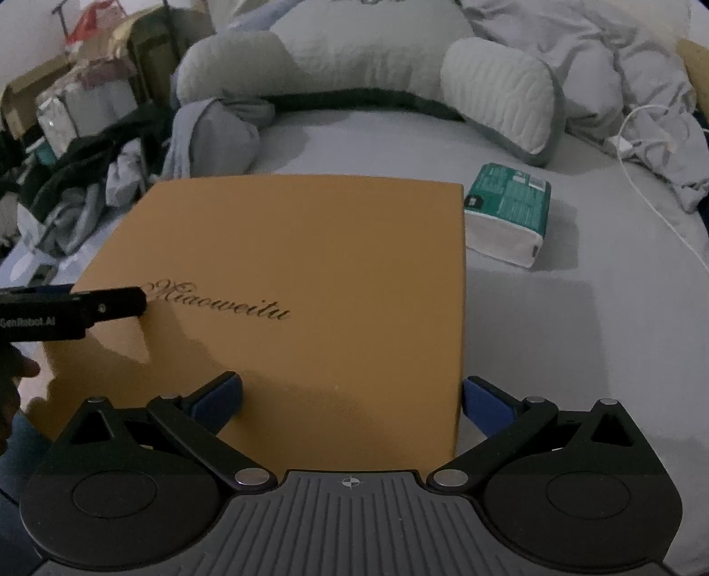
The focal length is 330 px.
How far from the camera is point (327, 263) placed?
17.6 centimetres

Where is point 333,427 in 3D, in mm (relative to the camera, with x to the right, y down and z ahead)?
(-8, 53, 122)

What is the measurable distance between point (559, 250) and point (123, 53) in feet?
5.178

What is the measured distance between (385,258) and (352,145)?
448 mm

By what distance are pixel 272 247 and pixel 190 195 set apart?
0.096 m

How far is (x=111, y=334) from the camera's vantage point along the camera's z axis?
0.507 feet

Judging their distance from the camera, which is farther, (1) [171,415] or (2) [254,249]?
(2) [254,249]

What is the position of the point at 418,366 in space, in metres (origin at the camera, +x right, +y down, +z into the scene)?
(0.026, 0.032, 0.136)

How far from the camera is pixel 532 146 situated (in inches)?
17.82

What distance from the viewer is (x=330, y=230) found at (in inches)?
7.53

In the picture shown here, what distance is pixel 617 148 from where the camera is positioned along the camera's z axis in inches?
20.53

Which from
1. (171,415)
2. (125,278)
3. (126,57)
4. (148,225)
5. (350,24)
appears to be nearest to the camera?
(171,415)

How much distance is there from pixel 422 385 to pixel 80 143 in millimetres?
776

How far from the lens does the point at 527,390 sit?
25.9 centimetres

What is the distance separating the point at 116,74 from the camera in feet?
2.917

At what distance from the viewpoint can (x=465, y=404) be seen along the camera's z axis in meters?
0.123

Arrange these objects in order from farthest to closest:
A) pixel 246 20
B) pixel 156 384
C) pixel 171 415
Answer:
pixel 246 20, pixel 156 384, pixel 171 415

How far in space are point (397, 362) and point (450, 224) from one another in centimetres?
9.4

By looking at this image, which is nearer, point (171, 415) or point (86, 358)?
point (171, 415)

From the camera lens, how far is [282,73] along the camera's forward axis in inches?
22.67

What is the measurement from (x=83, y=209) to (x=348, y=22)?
0.628 metres

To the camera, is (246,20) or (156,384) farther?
(246,20)

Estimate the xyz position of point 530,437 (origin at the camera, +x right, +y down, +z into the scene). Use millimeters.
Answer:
(42, 35, 67)
